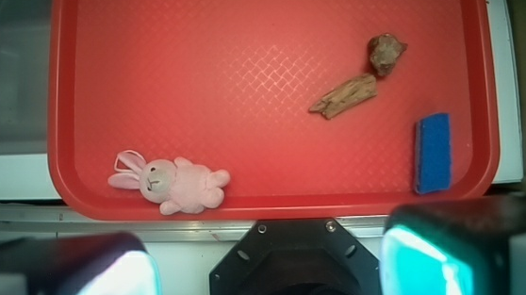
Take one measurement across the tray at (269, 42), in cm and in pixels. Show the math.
Real span: about 40.9 cm
Edges: (50, 65), (491, 65)
Apparent span = 491 - 50 = 441 px
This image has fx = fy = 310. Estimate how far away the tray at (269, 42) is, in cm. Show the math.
Distance = focal length * real span / apparent span = 310 * 40.9 / 441 = 28.8 cm
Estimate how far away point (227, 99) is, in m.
0.288
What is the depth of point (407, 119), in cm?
28.7
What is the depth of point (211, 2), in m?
0.293
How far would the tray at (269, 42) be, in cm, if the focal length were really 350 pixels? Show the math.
Distance = focal length * real span / apparent span = 350 * 40.9 / 441 = 32.5 cm
